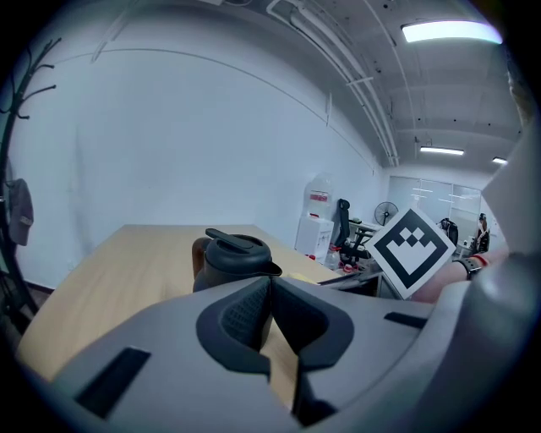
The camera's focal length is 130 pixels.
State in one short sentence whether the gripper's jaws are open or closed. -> The gripper's jaws look closed or nearly closed, with their tips close together.
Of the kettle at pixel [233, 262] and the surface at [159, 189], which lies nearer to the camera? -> The kettle at pixel [233, 262]
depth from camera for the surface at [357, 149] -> 2365 millimetres
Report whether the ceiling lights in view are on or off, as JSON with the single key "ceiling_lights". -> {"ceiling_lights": "on"}
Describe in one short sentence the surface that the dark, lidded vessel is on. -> It is on a light wood-coloured tabletop.
